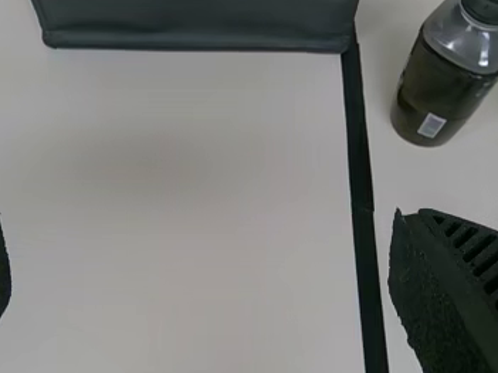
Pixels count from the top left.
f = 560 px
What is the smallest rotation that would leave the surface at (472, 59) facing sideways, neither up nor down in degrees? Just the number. 30
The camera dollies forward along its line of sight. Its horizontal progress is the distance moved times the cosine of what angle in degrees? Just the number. 64
